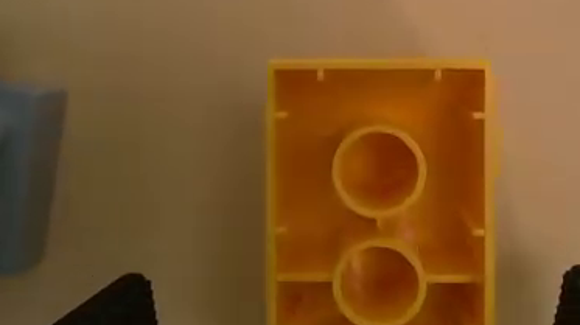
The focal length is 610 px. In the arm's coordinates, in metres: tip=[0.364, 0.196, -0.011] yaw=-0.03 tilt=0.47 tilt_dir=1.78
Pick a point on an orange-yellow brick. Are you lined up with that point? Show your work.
Orange-yellow brick: pixel (380, 170)
Going straight down, the gripper lands at: (358, 304)
Error right in the image ≈ 0.004 m
Error up in the image ≈ 0.021 m
Image right, in the arm's axes = (cos(yaw), sin(yaw)) = (cos(-0.03), sin(-0.03)) = (1.000, -0.030)
Image up, in the arm's axes = (-sin(yaw), cos(yaw)) = (0.030, 1.000)
Move = error right × image right + error up × image up = 0.004 × (1.000, -0.030) + 0.021 × (0.030, 1.000) = (0.005, 0.021) m
New position = tip + move = (0.364, 0.196) + (0.005, 0.021) = (0.369, 0.217) m
Distance to move = √(0.005² + 0.021²) = 0.022 m
Lined up (within 0.02 m)? 0.022 ≥ 0.02, so no
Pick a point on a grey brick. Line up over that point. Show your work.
Grey brick: pixel (11, 170)
Going straight down, the gripper lands at: (358, 304)
Error right in the image ≈ -0.060 m
Error up in the image ≈ 0.019 m
Image right, in the arm's axes = (cos(yaw), sin(yaw)) = (cos(-0.03), sin(-0.03)) = (1.000, -0.030)
Image up, in the arm's axes = (-sin(yaw), cos(yaw)) = (0.030, 1.000)
Move = error right × image right + error up × image up = -0.060 × (1.000, -0.030) + 0.019 × (0.030, 1.000) = (-0.059, 0.021) m
New position = tip + move = (0.364, 0.196) + (-0.059, 0.021) = (0.305, 0.217) m
Distance to move = √((-0.059)² + 0.021²) = 0.063 m
Lined up to begin with (within 0.02 m)? 0.063 ≥ 0.02, so no
